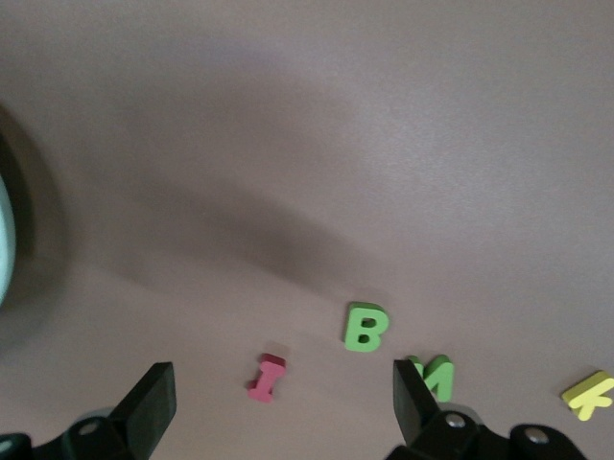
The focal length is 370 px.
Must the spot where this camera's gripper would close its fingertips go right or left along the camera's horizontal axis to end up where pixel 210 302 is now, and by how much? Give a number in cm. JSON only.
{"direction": "left", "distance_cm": 5.1}

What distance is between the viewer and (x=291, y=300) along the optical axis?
0.235 metres

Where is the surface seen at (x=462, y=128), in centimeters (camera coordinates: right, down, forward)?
(8.6, -5.7, 20.6)

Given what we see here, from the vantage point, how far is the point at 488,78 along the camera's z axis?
0.651 ft

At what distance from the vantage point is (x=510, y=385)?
256 millimetres

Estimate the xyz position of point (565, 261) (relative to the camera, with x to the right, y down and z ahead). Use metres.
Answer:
(0.160, 0.018, 0.230)

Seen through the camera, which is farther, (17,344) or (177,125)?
(17,344)

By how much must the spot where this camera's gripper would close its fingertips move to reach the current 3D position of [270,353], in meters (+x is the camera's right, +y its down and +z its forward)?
(-0.015, 0.021, 0.083)

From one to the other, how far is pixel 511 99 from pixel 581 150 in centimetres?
5.3

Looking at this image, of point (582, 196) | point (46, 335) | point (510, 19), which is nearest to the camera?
point (510, 19)

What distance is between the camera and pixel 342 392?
256 mm

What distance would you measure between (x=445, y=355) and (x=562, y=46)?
19.4cm

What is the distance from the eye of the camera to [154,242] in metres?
0.223

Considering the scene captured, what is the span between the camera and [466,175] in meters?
0.214

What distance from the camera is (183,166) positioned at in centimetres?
21.0

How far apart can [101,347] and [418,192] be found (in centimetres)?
22.6

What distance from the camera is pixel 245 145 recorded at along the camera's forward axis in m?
0.207

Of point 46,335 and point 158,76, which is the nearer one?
point 158,76

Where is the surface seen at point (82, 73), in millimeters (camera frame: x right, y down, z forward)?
(-121, -84, 196)

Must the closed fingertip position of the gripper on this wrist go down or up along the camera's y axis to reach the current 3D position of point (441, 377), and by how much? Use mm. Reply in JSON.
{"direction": "down", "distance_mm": 37}

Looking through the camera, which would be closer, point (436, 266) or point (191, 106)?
point (191, 106)

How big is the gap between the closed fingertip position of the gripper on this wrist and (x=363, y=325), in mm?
85

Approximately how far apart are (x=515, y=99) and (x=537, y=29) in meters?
0.035

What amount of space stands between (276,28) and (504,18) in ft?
0.386

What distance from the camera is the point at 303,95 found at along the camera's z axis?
0.200m

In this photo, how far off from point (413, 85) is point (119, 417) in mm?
198

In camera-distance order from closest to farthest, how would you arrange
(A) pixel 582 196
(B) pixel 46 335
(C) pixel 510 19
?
1. (C) pixel 510 19
2. (A) pixel 582 196
3. (B) pixel 46 335
